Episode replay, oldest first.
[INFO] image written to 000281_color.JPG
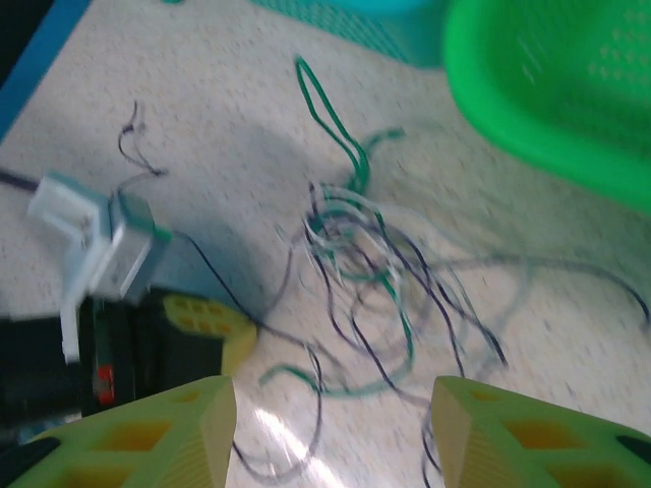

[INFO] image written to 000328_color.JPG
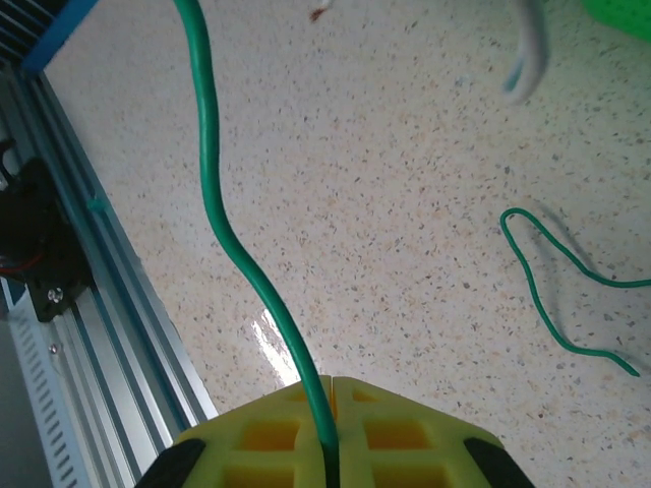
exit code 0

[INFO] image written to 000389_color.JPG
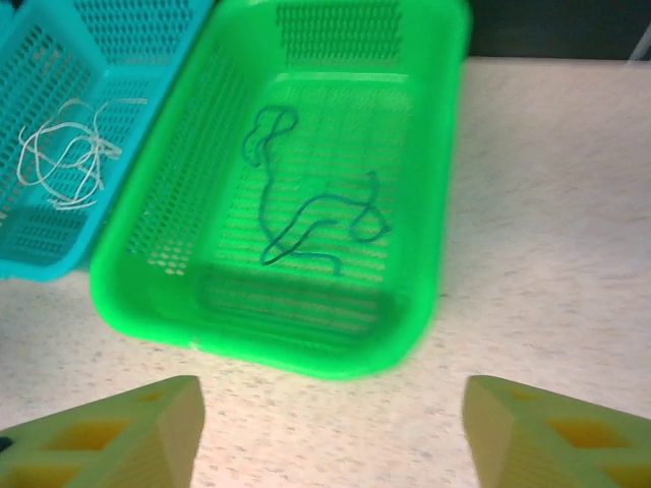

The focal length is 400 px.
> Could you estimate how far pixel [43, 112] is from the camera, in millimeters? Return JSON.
{"answer_mm": 488}
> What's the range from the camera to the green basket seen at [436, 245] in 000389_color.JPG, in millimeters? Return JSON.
{"answer_mm": 265}
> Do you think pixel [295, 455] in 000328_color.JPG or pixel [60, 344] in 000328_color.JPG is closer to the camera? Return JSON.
{"answer": "pixel [295, 455] in 000328_color.JPG"}
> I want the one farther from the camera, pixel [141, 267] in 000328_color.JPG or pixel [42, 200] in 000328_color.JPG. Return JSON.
{"answer": "pixel [42, 200] in 000328_color.JPG"}
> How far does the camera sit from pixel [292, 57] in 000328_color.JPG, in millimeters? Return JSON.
{"answer_mm": 334}
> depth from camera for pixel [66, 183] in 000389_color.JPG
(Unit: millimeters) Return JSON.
{"answer_mm": 477}
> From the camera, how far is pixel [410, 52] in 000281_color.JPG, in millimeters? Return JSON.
{"answer_mm": 231}
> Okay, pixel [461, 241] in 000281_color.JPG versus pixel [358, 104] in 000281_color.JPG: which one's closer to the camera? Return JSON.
{"answer": "pixel [461, 241] in 000281_color.JPG"}
